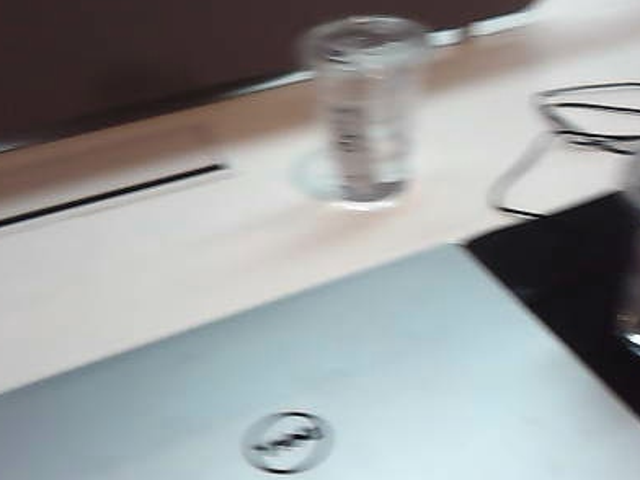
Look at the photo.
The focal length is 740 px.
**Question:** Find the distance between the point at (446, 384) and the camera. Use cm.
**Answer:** 39.7

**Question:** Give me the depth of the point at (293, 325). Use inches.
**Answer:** 17.6

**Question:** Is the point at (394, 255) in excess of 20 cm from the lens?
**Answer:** Yes.

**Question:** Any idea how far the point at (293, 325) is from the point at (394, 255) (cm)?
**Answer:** 11.6

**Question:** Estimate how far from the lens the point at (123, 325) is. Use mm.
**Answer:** 497

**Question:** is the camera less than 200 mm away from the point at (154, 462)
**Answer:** No.

